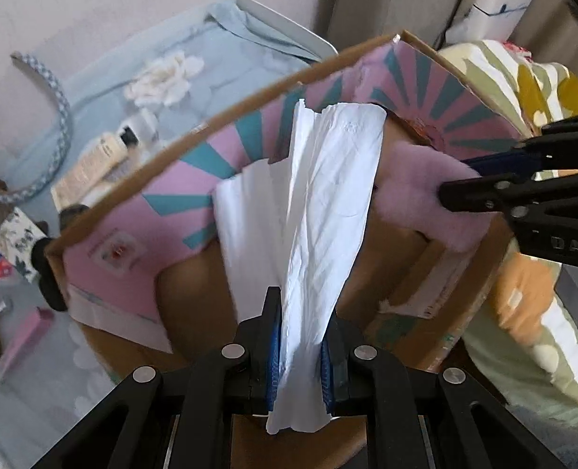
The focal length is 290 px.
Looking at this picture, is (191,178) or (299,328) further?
(191,178)

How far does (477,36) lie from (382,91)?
20.45 inches

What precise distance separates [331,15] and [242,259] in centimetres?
51.9

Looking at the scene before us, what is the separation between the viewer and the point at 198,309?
0.193 meters

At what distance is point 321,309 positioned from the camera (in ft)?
0.333

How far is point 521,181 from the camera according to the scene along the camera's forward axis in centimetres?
10.0

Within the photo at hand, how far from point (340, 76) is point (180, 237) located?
15.0 centimetres

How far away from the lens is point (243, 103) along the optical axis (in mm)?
143

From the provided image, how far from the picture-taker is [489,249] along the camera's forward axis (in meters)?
0.145

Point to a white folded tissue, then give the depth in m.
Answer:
(323, 217), 0.112 m

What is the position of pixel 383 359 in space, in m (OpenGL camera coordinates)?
(0.026, -0.035, -0.072)

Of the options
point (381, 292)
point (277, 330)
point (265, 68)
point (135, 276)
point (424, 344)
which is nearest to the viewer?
point (277, 330)

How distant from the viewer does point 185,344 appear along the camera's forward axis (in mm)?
180

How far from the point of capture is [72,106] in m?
0.244

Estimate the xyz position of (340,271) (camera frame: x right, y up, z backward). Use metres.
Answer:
(0.019, -0.014, -0.107)

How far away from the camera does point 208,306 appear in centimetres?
19.5

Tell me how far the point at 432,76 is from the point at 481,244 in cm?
15.3

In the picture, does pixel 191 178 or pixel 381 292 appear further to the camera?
pixel 381 292
